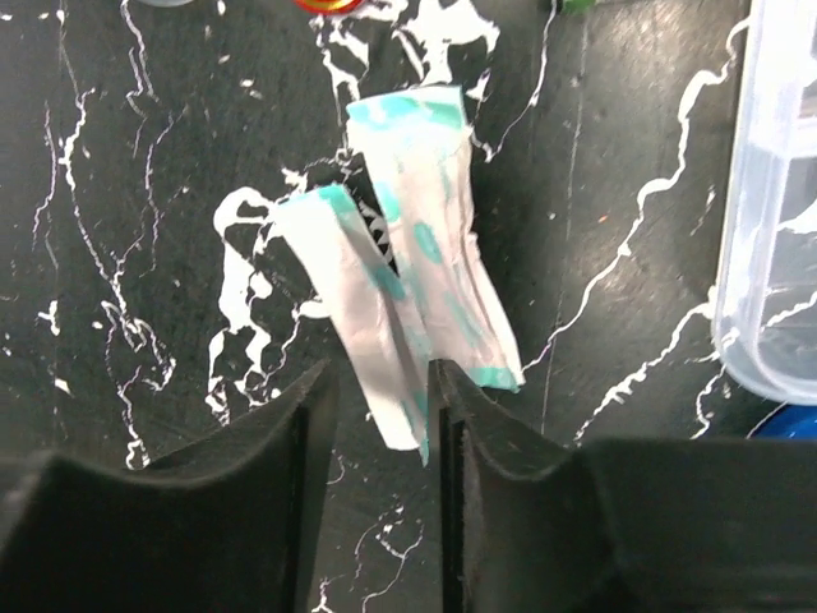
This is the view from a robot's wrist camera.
- the small teal pack L/R of the jaws: right
- the small teal pack ahead of fingertips along the gripper's axis (centimetres): 0.5
